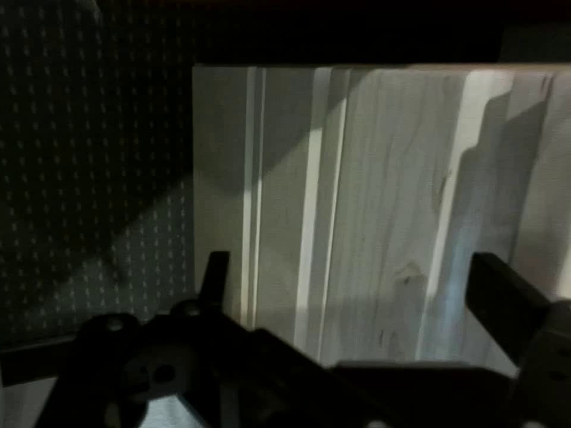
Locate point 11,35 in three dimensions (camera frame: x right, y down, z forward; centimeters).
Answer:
(-41.3, -26.9, 64.8)

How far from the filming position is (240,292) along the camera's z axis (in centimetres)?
51.4

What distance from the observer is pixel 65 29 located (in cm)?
67.2

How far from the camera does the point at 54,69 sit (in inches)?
26.86

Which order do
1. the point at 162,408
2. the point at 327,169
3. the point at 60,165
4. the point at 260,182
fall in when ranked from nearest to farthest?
the point at 327,169, the point at 260,182, the point at 162,408, the point at 60,165

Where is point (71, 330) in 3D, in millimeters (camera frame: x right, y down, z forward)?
(-404, 220, 811)

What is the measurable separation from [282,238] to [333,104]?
0.14 metres

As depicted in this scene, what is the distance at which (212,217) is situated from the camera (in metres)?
0.63

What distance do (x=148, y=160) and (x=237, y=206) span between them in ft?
1.13

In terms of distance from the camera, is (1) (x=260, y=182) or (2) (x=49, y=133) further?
(2) (x=49, y=133)

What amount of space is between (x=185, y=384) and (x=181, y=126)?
71.8 cm

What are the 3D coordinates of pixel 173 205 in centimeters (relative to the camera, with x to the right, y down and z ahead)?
(-21.2, -1.6, 82.2)

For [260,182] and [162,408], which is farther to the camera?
[162,408]

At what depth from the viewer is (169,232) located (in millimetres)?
834

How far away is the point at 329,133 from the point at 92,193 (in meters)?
0.58

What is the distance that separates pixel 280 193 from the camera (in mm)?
387

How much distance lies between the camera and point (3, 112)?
0.67 metres

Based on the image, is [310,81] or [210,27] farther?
[210,27]

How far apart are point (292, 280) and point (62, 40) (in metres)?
0.57

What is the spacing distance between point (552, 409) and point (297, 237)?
28.8cm

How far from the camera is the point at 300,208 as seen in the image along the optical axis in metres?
0.35

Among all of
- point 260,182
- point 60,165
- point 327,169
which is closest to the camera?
point 327,169

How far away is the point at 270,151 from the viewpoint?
402mm
